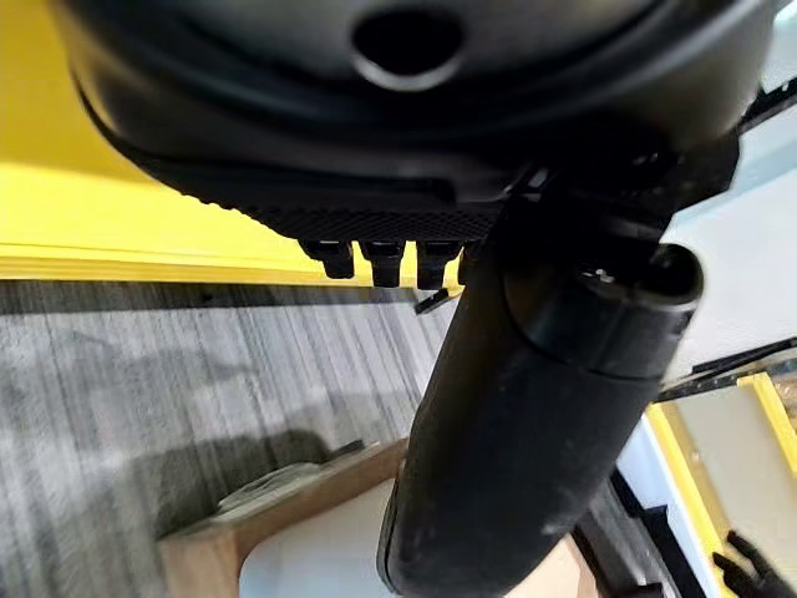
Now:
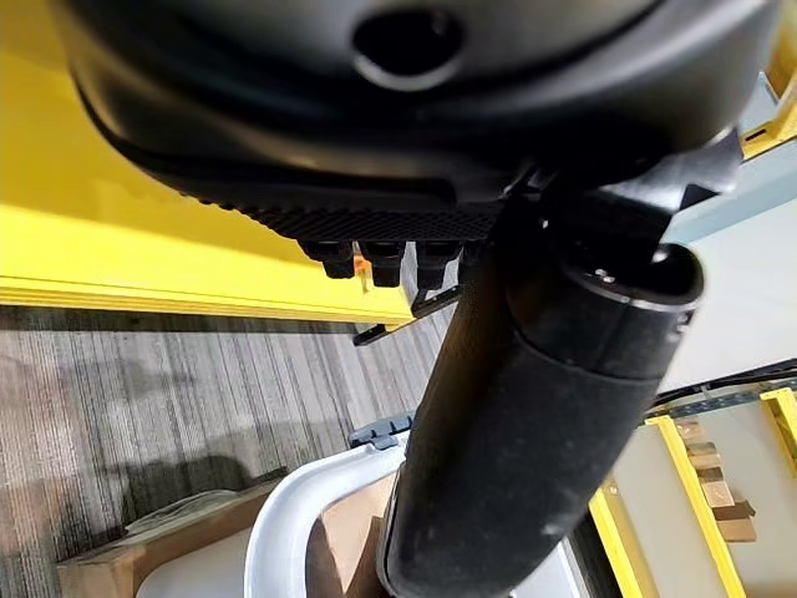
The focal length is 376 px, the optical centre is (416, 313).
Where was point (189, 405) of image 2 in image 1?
[266, 379]
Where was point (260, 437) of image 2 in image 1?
[335, 410]
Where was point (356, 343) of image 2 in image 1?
[418, 311]
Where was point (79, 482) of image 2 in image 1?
[171, 459]
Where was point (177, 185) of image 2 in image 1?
on the gripper
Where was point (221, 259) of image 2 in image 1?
hidden
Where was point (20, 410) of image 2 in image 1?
[109, 390]
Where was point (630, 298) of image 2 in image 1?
on the gripper
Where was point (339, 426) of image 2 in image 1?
[408, 398]
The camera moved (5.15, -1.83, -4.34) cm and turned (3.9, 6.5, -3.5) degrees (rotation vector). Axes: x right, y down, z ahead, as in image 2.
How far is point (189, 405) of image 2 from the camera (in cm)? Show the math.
Same point in image 1: (266, 379)
Lens distortion: small
With the camera's turn undone = (266, 379) rotated by (-3.9, -6.5, 3.5) degrees = (206, 399)
Disparity in x = 206 − 189 = 17 px
Pixels from centre = 206 − 416 = -210 px
Depth = (focal length × move right − pixels from centre × move ahead) / disparity = (376 × 5.15 − (-210) × (-4.34)) / 17 = (1936.4 − 911.4) / 17 = 1025 / 17 = 60.3 cm
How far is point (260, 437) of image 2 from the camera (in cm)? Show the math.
Same point in image 1: (335, 410)
Lens distortion: small
With the camera's turn undone = (335, 410) rotated by (-3.9, -6.5, 3.5) degrees = (280, 435)
Disparity in x = 280 − 260 = 20 px
Pixels from centre = 280 − 416 = -136 px
Depth = (focal length × move right − pixels from centre × move ahead) / disparity = (376 × 5.15 − (-136) × (-4.34)) / 20 = (1936.4 − 590.24) / 20 = 1346.16 / 20 = 67.3 cm
